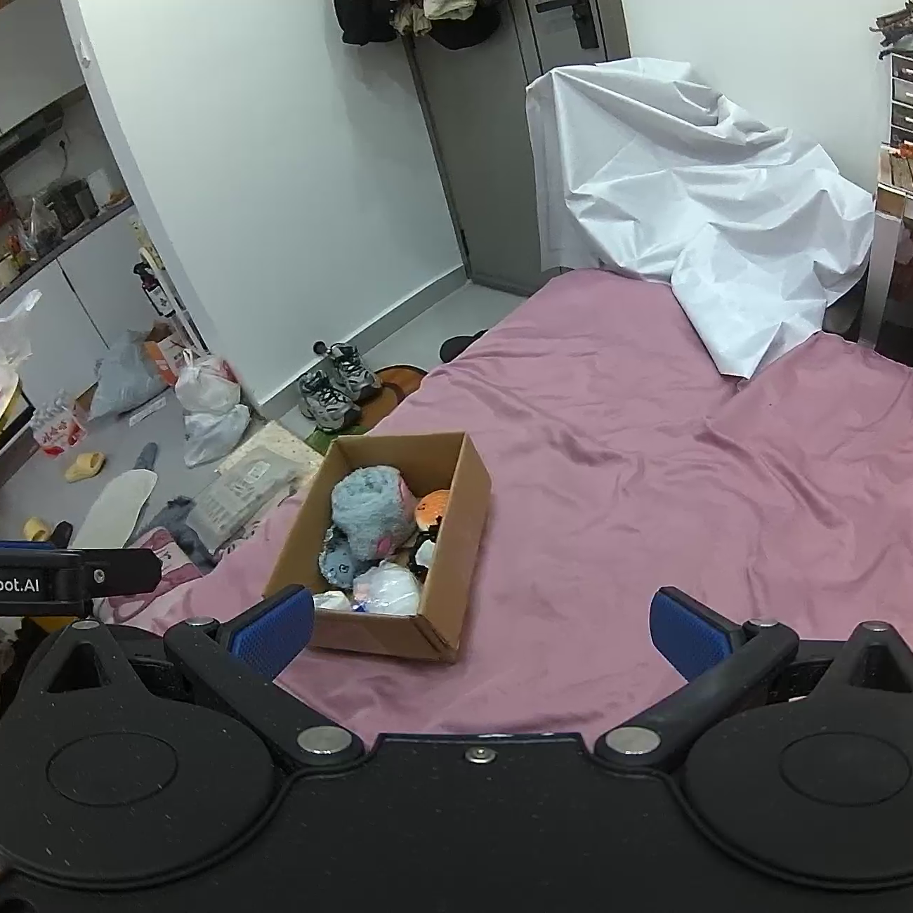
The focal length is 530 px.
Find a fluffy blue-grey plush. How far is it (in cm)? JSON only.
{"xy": [373, 502], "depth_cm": 48.8}
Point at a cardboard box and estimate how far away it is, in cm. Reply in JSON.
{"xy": [432, 461], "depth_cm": 52.3}
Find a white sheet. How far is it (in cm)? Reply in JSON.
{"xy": [659, 179], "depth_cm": 78.3}
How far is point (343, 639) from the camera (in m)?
0.422
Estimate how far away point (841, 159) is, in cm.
71.5
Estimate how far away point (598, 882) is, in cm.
3.5
